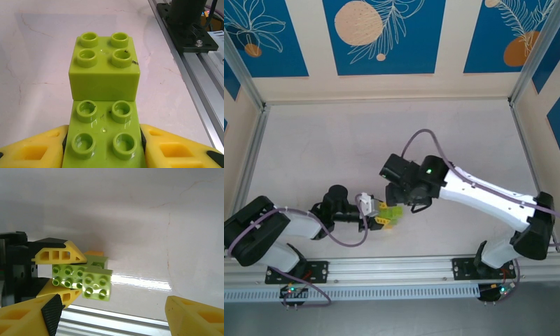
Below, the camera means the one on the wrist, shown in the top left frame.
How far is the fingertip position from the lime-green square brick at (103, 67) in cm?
4

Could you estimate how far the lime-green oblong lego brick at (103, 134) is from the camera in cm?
7

